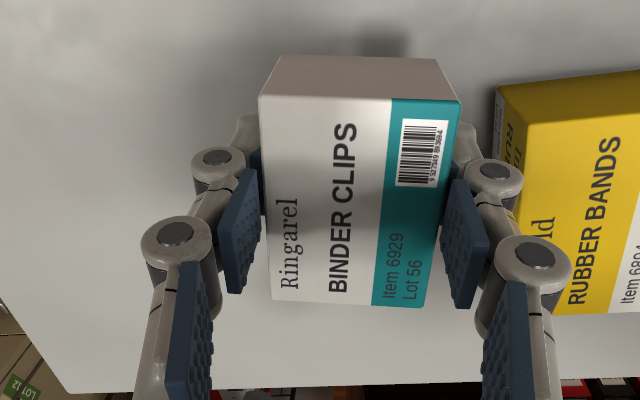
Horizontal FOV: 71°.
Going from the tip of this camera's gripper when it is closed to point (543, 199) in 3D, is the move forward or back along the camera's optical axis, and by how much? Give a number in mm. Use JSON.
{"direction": "forward", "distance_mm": 20}

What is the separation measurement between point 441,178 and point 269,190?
46mm

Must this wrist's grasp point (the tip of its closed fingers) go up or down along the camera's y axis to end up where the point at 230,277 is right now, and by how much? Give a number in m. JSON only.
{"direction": "down", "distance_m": 0.027}

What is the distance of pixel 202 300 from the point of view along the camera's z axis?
8.9 centimetres

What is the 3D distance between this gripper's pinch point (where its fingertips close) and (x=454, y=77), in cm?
7.1

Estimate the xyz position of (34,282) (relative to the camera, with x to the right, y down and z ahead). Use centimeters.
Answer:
(-16.4, 4.7, 25.8)

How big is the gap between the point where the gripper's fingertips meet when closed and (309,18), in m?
0.070

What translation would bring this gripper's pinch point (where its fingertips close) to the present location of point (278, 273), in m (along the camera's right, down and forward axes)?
(-0.023, 0.031, 0.001)

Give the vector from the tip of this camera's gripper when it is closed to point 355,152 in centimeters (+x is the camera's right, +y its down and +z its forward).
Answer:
(-0.1, -0.4, -2.3)

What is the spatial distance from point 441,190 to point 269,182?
4.7 cm

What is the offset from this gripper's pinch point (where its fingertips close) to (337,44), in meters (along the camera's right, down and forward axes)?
(-0.003, -0.052, 0.036)

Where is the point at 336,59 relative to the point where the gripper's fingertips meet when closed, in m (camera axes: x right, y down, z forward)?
(-0.005, -0.035, -0.001)

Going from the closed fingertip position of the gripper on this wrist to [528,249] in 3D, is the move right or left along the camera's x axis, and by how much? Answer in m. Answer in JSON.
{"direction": "right", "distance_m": 0.034}

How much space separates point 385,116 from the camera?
11.1 centimetres

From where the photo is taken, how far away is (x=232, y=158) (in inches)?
4.84

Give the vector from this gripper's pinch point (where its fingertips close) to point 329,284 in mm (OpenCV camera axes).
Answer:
(-7, 35, 2)

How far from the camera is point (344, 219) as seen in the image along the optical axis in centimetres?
12.8

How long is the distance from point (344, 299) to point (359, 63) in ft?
0.241

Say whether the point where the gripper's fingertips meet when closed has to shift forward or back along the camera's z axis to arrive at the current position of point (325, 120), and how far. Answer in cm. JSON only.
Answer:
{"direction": "back", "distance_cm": 2.7}

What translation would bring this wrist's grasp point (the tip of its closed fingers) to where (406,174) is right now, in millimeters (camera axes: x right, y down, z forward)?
(13, 2, -21)
